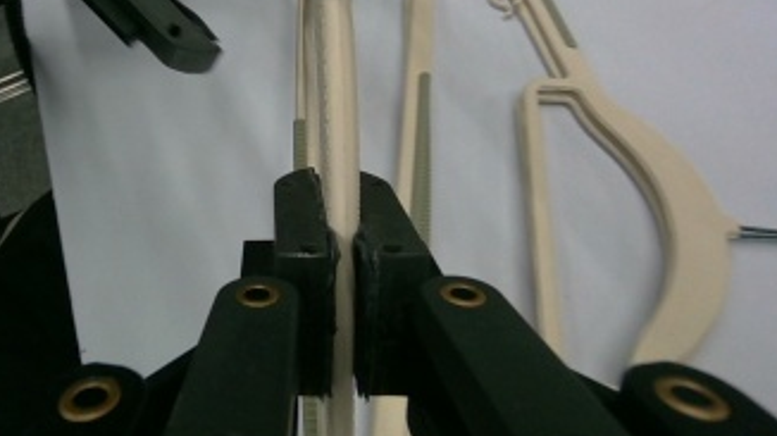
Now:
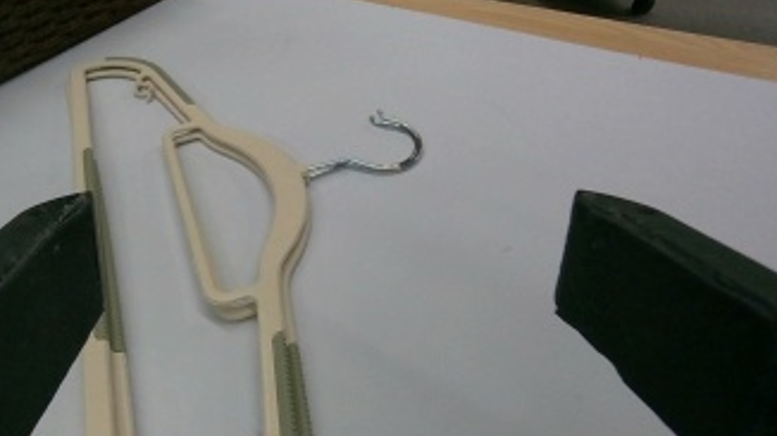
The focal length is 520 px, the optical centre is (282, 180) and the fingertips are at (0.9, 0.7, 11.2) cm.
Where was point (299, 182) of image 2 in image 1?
[719, 247]
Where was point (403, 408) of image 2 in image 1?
out of view
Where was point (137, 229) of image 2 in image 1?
[464, 210]
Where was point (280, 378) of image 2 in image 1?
out of view
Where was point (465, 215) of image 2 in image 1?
out of view
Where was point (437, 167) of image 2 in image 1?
out of view
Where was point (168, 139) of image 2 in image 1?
[531, 93]
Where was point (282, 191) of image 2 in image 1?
[690, 255]
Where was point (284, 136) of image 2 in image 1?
[701, 151]
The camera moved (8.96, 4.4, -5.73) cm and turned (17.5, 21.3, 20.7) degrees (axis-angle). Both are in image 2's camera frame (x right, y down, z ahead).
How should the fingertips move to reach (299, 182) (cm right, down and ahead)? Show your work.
Match in image 1: (719, 247)
Lens distortion: small
Without the rotation = (719, 247) rotated by (-17.5, -21.3, -20.7) degrees = (493, 279)
Parallax in x = 493 − 299 = 194 px
Pixels from centre = 493 − 282 = 211 px
Depth = (focal length × move right − pixels from centre × move ahead) / parallax = (520 × 8.96 − 211 × (-5.73)) / 194 = (4659.2 − (-1209.03)) / 194 = 5868.23 / 194 = 30.2 cm
Right of the camera = (x − centre x) × depth / focal length = (299 − 282) × 30.2 / 520 = 1.0 cm
Down from the camera = (y − centre y) × depth / focal length = (182 − 180) × 30.2 / 520 = 0.1 cm
Offset = (right, down, depth) − fingertips = (1.0, 0.1, 30.2) − (0.9, 0.7, 11.2) = (0.1, -0.6, 19.0) cm
Between the fingers? no
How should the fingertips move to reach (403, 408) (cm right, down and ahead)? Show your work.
Match in image 1: out of view, so can't triangulate
Estimated depth ≈ 20.2 cm
Right of the camera = (x − centre x) × depth / focal length = (403 − 282) × 20.2 / 520 = 4.7 cm
Down from the camera = (y − centre y) × depth / focal length = (408 − 180) × 20.2 / 520 = 8.9 cm
Offset = (right, down, depth) − fingertips = (4.7, 8.9, 20.2) − (0.9, 0.7, 11.2) = (3.8, 8.2, 9.0) cm
Between the fingers? no
